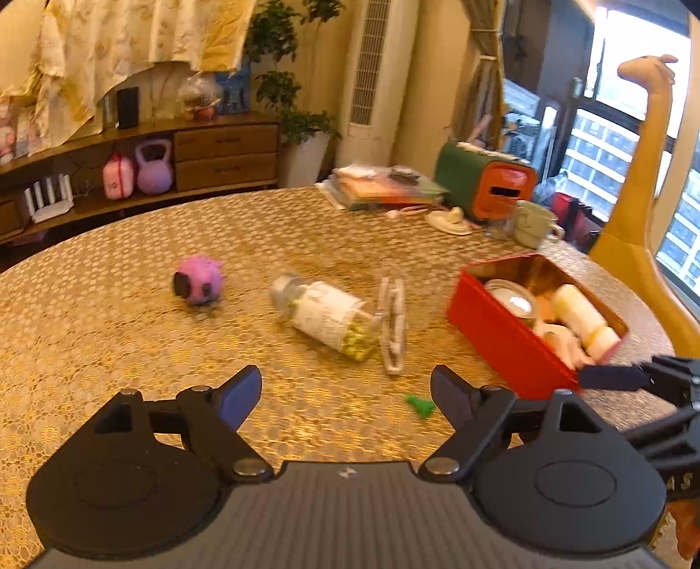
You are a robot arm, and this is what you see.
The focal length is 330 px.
### Does the table at (109, 350) sit beyond the 4 inches mark from the camera? Answer yes or no.
yes

### I'm checking: pixel (287, 135) further than 120 inches from the camera? Answer yes or no.
no

